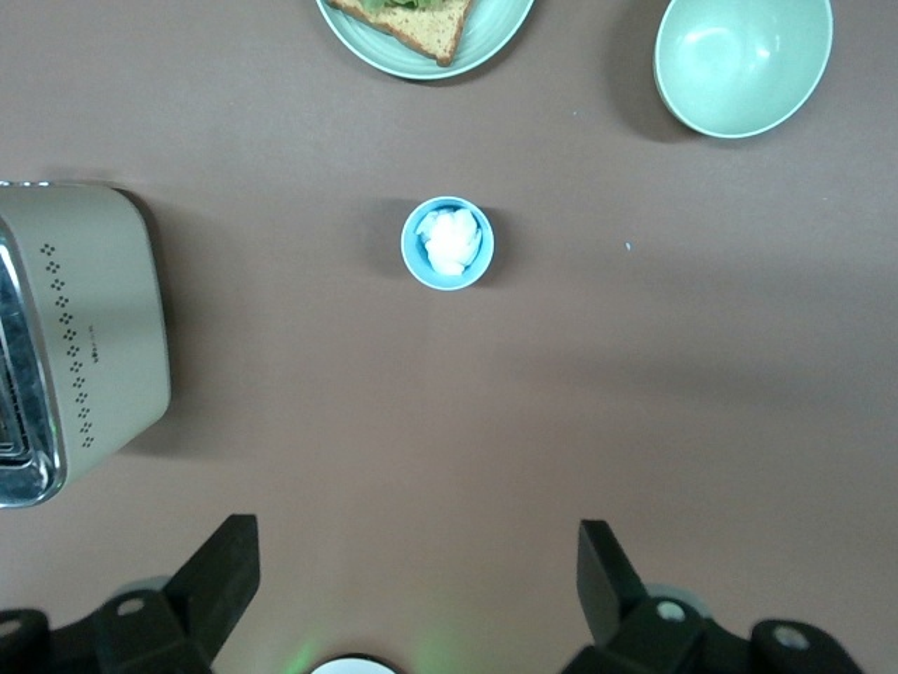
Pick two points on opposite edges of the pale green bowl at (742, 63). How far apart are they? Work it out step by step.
Physical size: about 13.2 cm
Opposite edges: (654, 69), (825, 69)
Apparent size = 825 - 654 = 171 px
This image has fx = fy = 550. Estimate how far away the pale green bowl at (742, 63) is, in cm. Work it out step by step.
Distance from the camera = focal length * physical size / apparent size = 550 * 13.2 / 171 = 42.5 cm
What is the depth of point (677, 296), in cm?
53.7
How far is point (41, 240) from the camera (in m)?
0.40
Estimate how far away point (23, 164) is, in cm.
53.2
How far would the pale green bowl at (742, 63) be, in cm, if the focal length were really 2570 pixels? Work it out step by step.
Distance from the camera = focal length * physical size / apparent size = 2570 * 13.2 / 171 = 198.4 cm
